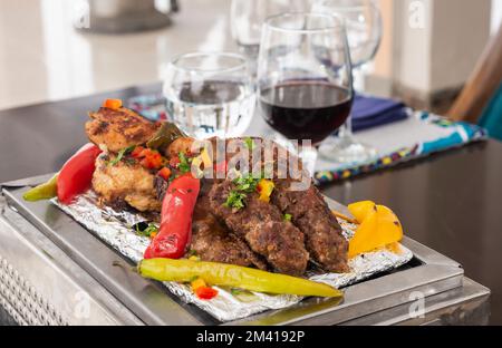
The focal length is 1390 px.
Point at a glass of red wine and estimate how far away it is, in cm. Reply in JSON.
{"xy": [305, 78], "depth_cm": 146.4}
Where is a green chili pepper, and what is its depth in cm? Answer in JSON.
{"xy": [233, 277], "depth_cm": 107.9}
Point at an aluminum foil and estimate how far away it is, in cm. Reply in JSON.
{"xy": [227, 298], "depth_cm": 107.2}
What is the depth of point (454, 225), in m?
1.367
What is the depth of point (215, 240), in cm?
112.2
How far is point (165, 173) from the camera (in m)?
1.194
